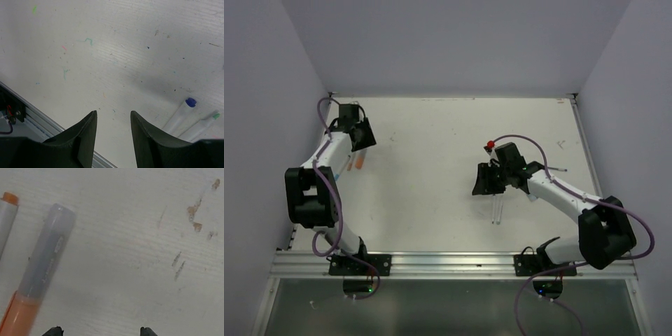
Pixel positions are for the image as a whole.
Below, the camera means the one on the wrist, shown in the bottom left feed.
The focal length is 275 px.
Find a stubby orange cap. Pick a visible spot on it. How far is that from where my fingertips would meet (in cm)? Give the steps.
Where the fingertips would meet: pixel (102, 330), depth ≈ 14.8 cm
Stubby orange cap: pixel (17, 322), depth ≈ 20.9 cm
Ahead = object depth − fingertip depth = 20.9 − 14.8 = 6.1 cm
Right of the fingertips ≈ -6.8 cm
Down from the fingertips ≈ 0.4 cm
Distance = √(ahead² + right² + down²) = √(6.1² + (-6.8)² + 0.4²) = 9.1 cm
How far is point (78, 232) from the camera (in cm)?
22.1
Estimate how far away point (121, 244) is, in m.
0.227
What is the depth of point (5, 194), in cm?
20.4
